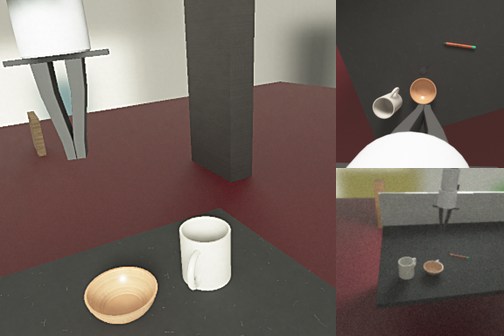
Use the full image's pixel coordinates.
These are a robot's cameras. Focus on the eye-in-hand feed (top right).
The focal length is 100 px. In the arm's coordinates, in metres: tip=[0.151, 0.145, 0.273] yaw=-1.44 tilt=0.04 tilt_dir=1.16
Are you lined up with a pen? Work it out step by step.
Pen: pixel (459, 45)
Where the gripper would land: (430, 89)
Gap right in the image ≈ 0.108 m
Gap up in the image ≈ 0.171 m
Image right, in the arm's axes = (cos(yaw), sin(yaw)) = (cos(-1.44), sin(-1.44)) = (0.130, -0.991)
Image up, in the arm's axes = (-sin(yaw), cos(yaw)) = (0.991, 0.130)
Move = gap right × image right + gap up × image up = 0.108 × (0.130, -0.991) + 0.171 × (0.991, 0.130) = (0.184, -0.085) m
New position = tip + move = (0.151, 0.145) + (0.184, -0.085) = (0.335, 0.060) m
Length of the move = √(0.184² + (-0.085)²) = 0.203 m
Lined up (within 0.02 m)? 0.203 ≥ 0.02, so no
